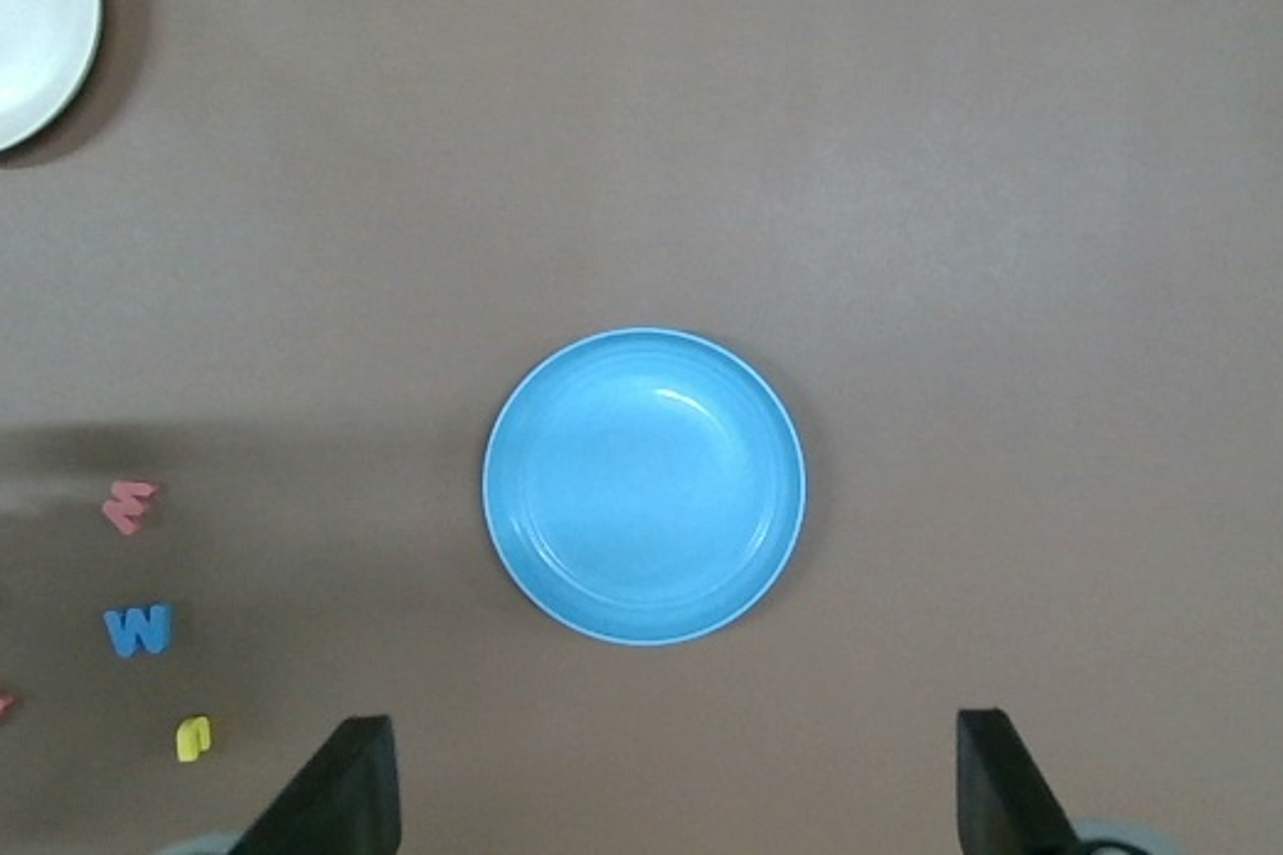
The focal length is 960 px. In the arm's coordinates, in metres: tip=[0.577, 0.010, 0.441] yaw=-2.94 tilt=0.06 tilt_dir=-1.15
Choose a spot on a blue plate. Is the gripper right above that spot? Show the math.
Blue plate: at (646, 484)
Going straight down, the gripper lands at: (726, 431)
Error right in the picture: about -0.052 m
Error up in the picture: about -0.033 m
Picture right, in the arm's axes = (cos(yaw), sin(yaw)) = (cos(-2.94), sin(-2.94)) = (-0.980, -0.200)
Picture up, in the arm's axes = (-sin(yaw), cos(yaw)) = (0.200, -0.980)
Move = error right * picture right + error up * picture up = -0.052 * (-0.980, -0.200) + (-0.033) * (0.200, -0.980) = (0.044, 0.043) m
Goal = tip + move = (0.577, 0.010) + (0.044, 0.043) = (0.621, 0.053) m
Distance to move = sqrt(0.044^2 + 0.043^2) = 0.062 m
Lined up (within 0.02 m)? 0.062 >= 0.02, so no
